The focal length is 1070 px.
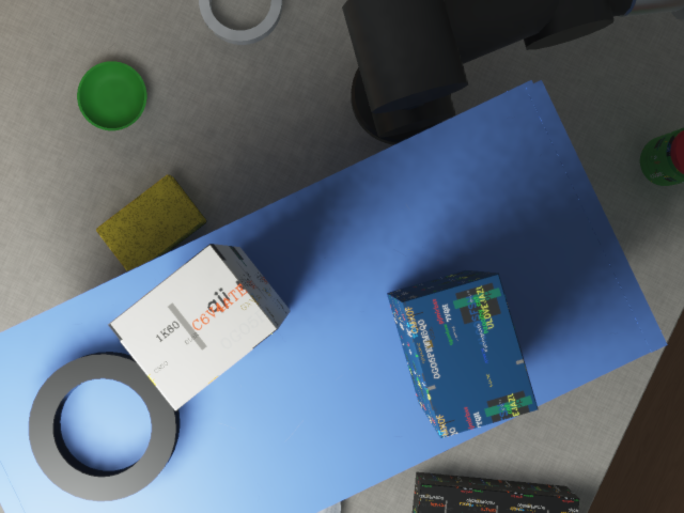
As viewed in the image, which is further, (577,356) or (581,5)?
(581,5)

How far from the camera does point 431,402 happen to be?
0.68 meters

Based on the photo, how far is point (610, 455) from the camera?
1.33 meters

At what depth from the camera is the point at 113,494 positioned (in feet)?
2.70

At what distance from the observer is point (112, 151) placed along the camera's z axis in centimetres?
132.2

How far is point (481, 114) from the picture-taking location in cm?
85.2

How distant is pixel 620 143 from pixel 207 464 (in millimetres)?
729

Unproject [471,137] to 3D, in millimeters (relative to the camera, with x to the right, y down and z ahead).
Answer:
(104, -95, 852)

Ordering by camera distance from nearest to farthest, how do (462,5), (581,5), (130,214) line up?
(462,5) → (581,5) → (130,214)

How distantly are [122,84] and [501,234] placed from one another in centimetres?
64.4

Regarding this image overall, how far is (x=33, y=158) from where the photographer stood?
4.332 ft

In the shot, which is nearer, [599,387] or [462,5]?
[462,5]

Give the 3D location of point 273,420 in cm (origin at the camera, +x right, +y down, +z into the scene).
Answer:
(-5.5, 13.1, 84.9)

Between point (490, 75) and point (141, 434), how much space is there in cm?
69.5

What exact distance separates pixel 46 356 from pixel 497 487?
632mm

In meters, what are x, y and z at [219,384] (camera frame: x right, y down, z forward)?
(-0.098, 0.102, 0.849)

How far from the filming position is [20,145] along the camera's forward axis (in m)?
1.32

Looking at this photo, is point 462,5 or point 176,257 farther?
point 462,5

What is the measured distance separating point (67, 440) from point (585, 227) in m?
0.45

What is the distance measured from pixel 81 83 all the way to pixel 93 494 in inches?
24.91

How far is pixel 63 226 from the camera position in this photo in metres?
1.32

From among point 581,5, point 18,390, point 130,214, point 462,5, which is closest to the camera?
point 18,390

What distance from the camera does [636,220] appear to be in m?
1.33
